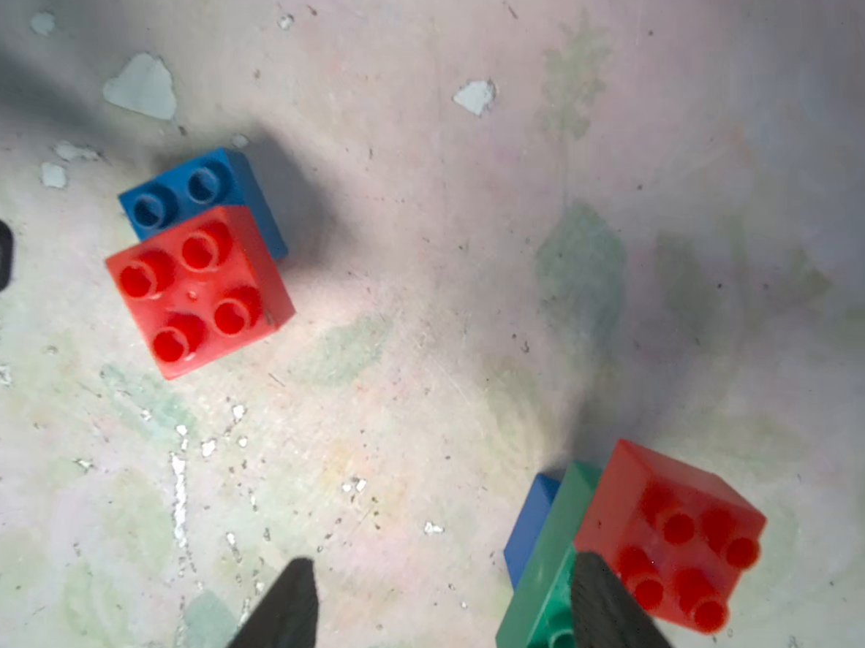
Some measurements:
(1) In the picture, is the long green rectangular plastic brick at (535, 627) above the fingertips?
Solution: No.
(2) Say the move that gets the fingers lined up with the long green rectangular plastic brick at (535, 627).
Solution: The lateral and vertical move bringing the gripper in line with the long green rectangular plastic brick at (535, 627) is 2.9 centimeters to the right and 5.6 centimeters down.
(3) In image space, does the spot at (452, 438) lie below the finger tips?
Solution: No.
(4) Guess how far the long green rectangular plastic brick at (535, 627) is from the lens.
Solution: The long green rectangular plastic brick at (535, 627) is at a depth of 14.1 centimeters.
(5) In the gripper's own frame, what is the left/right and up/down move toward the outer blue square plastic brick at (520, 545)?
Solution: The sideways and vertical offset from the gripper's axis to the outer blue square plastic brick at (520, 545) is 3.0 centimeters to the right and 6.0 centimeters down.
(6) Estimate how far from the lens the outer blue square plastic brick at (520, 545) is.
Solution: Relative to the camera, the outer blue square plastic brick at (520, 545) sits at a depth of 16.8 centimeters.
